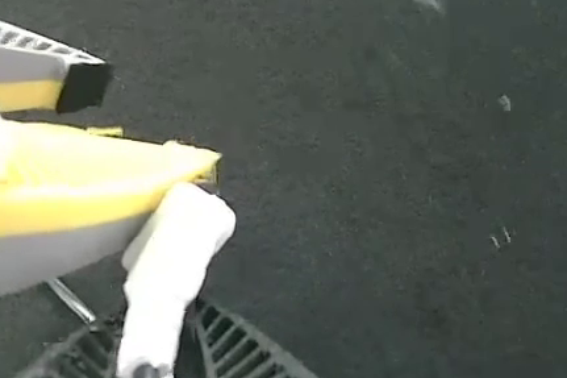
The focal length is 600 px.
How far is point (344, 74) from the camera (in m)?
0.259
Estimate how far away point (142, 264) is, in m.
0.107
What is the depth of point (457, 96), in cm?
25.0
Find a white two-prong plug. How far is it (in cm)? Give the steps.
Position in the image: (176, 250)
Edges: (118, 377), (202, 189)
Span in pixels = √((202 - 118)² + (377 - 189)²) = 206 px
True span ≈ 3.7 cm
Distance from the camera = focal length × true span / span in pixels = 600 × 3.7 / 206 = 10.8 cm
